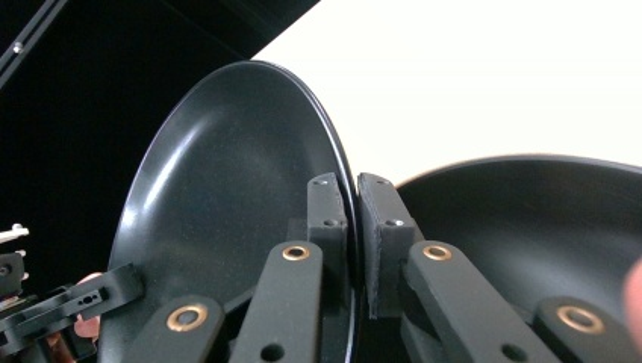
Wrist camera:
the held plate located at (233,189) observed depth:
7.4 inches
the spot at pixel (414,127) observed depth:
10.0 inches
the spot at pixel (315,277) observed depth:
2.4 inches
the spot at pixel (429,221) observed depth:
6.6 inches
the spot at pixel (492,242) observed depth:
6.1 inches
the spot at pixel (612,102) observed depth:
6.3 inches
